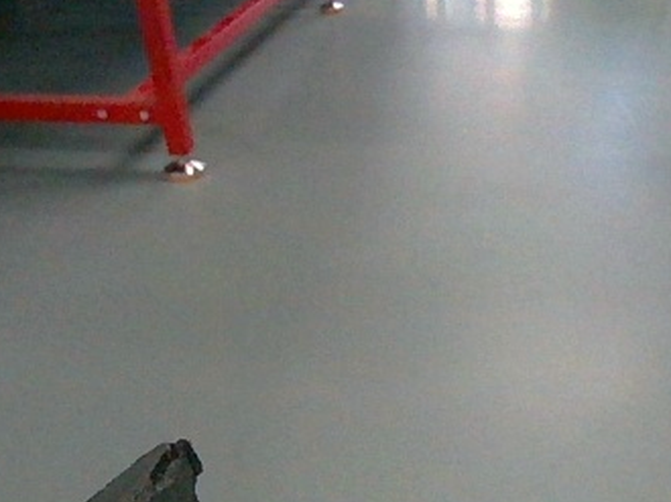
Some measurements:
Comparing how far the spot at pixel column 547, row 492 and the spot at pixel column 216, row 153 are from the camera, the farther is the spot at pixel column 216, row 153.
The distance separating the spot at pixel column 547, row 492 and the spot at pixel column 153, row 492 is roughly 0.8 meters.
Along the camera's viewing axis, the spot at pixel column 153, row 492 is 0.1 meters out.
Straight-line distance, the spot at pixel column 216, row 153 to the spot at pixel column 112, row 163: 0.2 meters.
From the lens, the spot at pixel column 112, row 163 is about 1.7 meters away.
